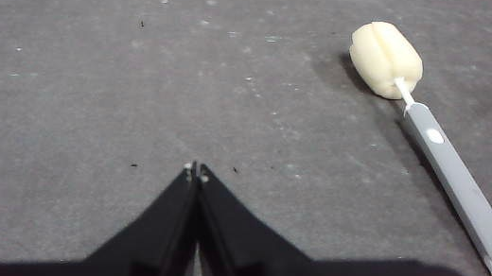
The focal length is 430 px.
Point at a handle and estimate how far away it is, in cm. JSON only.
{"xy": [469, 202], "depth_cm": 28.1}
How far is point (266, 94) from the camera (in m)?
0.400
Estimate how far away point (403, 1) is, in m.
0.653
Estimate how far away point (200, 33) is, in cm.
50.1
